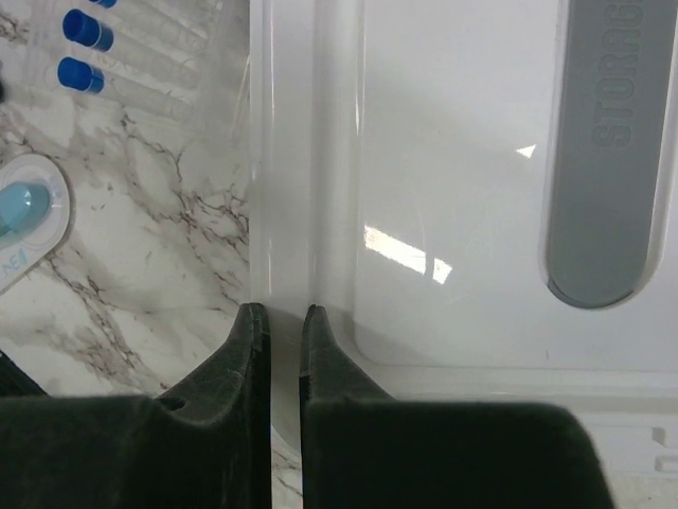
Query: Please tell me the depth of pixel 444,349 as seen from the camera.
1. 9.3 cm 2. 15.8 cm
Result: 2
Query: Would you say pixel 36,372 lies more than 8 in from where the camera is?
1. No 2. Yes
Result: 2
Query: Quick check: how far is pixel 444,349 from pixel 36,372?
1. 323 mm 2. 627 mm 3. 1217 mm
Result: 1
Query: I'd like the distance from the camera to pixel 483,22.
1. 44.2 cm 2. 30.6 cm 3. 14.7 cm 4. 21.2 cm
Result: 3
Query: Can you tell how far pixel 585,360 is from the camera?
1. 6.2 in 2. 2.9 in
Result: 1
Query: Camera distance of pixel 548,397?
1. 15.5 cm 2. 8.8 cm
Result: 1
